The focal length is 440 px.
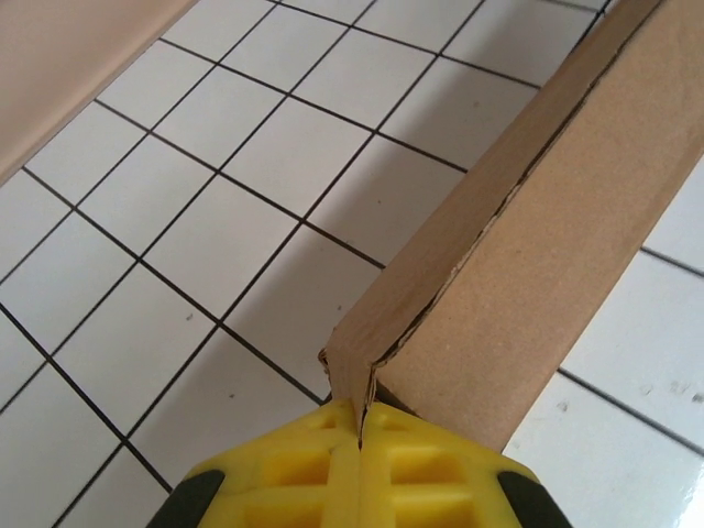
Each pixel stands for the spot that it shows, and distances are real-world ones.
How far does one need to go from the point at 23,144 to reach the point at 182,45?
0.194 m

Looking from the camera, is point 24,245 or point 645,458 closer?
point 645,458

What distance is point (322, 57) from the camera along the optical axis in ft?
1.365

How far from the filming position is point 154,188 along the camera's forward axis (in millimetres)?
386

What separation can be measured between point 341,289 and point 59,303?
236 millimetres

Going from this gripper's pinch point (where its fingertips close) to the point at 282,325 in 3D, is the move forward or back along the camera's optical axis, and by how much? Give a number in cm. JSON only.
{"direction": "forward", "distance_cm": 21.4}

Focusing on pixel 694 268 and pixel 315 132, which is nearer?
pixel 694 268

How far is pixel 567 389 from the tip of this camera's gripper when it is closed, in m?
0.207

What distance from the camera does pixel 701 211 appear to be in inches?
11.08

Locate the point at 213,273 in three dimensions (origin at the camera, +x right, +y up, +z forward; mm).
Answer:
(-105, -5, 336)

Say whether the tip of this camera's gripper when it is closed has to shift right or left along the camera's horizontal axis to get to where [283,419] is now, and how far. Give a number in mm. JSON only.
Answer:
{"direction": "left", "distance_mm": 44}

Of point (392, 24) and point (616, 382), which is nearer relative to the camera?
point (616, 382)

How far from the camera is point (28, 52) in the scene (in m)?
0.425

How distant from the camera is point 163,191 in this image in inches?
15.05

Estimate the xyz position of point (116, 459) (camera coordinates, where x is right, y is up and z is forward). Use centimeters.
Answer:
(-15.7, -12.9, 28.9)

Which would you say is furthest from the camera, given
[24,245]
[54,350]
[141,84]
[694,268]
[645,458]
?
[141,84]

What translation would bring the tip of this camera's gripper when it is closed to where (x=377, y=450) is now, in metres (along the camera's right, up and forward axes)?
(0.003, 0.004, -0.024)

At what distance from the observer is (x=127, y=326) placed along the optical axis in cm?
33.1

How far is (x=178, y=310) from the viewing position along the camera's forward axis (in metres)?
0.329

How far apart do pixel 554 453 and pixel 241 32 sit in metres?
0.472

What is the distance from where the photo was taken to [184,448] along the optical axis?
0.930 ft

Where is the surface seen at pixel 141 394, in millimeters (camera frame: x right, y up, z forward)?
(-148, -90, 306)

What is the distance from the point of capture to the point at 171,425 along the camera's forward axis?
0.958ft

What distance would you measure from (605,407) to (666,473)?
0.040 meters

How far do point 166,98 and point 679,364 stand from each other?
475mm

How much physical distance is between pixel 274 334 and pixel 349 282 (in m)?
0.064

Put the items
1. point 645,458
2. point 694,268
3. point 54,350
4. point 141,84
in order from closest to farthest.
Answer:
point 645,458, point 694,268, point 54,350, point 141,84
